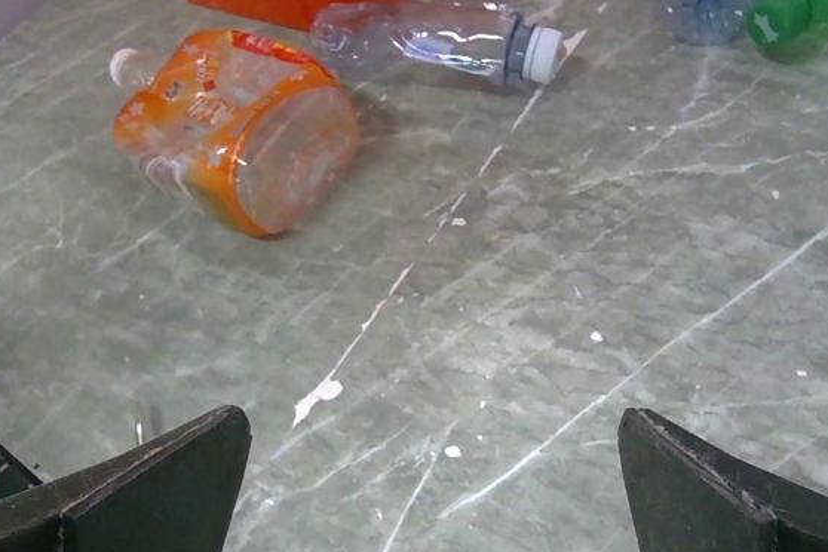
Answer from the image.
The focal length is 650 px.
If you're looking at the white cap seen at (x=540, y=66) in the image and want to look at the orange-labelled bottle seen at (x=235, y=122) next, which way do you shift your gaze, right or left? left
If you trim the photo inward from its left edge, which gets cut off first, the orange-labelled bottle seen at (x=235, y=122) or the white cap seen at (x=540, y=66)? the orange-labelled bottle
